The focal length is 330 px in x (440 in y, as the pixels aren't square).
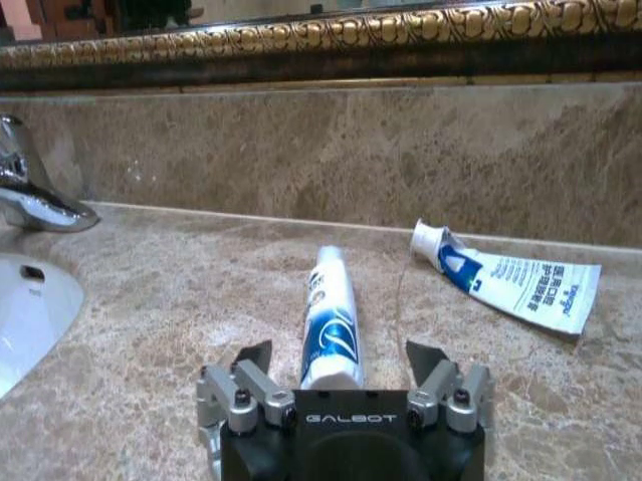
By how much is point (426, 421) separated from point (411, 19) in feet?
0.96

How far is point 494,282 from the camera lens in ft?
0.93

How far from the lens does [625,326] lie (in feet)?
0.82

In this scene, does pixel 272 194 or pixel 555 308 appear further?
pixel 272 194

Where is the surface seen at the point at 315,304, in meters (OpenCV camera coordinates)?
(-0.004, 0.034, 0.231)

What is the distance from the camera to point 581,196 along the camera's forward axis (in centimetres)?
32.9

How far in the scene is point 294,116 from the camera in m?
0.39

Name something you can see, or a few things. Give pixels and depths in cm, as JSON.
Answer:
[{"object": "beige marble counter", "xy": [149, 301], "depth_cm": 30.9}, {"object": "white-and-blue toothpaste tube", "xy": [332, 315], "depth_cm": 21.5}]

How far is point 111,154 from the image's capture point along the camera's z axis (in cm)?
48.8

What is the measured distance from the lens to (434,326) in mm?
262

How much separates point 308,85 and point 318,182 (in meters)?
0.09

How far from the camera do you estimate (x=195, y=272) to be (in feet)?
1.13

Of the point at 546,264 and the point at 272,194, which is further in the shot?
the point at 272,194

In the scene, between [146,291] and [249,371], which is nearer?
[249,371]

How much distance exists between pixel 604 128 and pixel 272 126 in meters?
0.34

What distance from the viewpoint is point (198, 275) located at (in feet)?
1.12

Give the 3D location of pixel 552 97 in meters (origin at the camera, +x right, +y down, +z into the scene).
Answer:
(0.223, -0.103, 0.313)

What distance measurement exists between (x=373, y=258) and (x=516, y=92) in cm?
18.8
